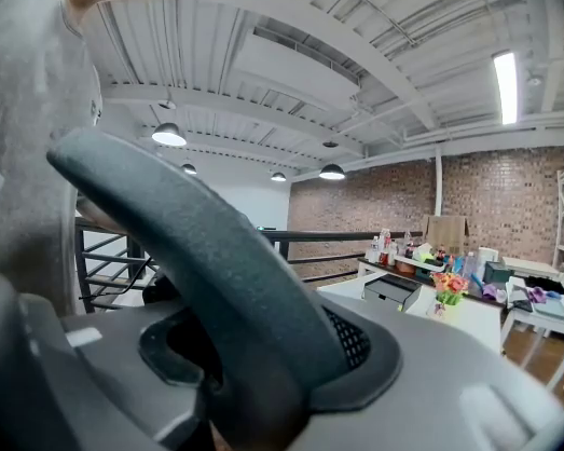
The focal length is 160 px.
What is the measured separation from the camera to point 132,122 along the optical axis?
2.451 meters

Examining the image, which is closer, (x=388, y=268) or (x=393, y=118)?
(x=388, y=268)

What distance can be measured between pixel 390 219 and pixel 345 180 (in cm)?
172.3

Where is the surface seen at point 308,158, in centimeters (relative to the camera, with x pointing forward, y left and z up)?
(525.7, -94.1, 228.6)

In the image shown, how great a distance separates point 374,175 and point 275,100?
283.0cm

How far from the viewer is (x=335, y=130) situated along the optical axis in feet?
10.197

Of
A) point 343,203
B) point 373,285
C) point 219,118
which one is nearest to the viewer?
point 373,285

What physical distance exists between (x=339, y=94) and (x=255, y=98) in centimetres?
142.1

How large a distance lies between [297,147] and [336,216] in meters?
2.350

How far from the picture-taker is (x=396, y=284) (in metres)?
0.701

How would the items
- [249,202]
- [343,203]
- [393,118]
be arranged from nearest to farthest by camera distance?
1. [393,118]
2. [343,203]
3. [249,202]

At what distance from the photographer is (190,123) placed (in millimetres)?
3092

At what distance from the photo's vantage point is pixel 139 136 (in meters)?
2.960

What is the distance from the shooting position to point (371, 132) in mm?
3001

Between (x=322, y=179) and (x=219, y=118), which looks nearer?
(x=219, y=118)

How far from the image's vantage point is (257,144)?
4.390 meters

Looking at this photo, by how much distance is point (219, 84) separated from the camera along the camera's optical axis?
6.155ft

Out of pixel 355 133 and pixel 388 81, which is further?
pixel 355 133

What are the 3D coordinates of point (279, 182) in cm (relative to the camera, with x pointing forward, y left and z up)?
(649.5, 7.8, 173.8)

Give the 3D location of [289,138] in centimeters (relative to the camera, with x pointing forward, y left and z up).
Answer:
(391.0, -21.9, 225.7)

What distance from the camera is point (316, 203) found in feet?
18.193

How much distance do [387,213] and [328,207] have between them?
1.946 metres

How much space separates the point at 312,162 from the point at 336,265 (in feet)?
11.390
